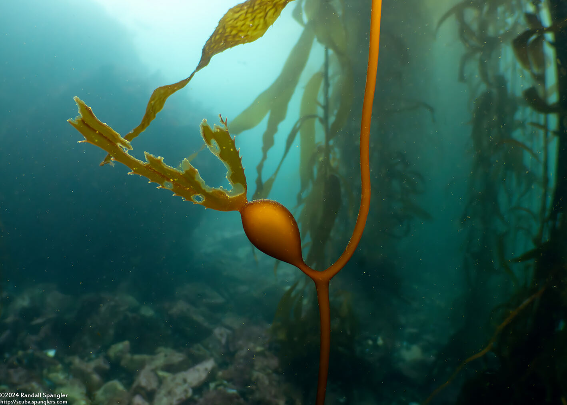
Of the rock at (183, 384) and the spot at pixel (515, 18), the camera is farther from the spot at pixel (515, 18).
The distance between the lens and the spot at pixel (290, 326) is 120 cm.
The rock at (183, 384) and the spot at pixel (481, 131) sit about 155 cm from each other.
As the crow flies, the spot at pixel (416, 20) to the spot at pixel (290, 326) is 146 cm.
